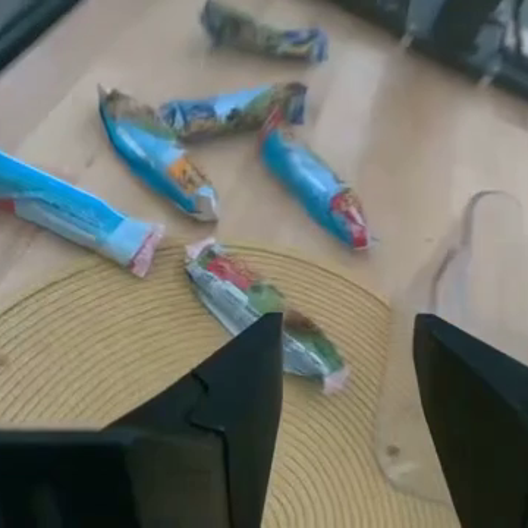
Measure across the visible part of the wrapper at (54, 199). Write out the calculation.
True span ≈ 2.9 cm
Opposite edges: (42, 226), (62, 182)
Span in the image = √((62 - 42)² + (226 - 182)²) = 48 px
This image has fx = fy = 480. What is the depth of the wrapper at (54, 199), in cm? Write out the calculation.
Depth = focal length · true span / span in the image = 480 · 2.9 / 48 = 29.0 cm
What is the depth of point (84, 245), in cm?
29.0
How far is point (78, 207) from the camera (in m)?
0.28
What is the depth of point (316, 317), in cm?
32.4
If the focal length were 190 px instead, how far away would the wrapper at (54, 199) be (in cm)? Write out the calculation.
Depth = focal length · true span / span in the image = 190 · 2.9 / 48 = 11.5 cm
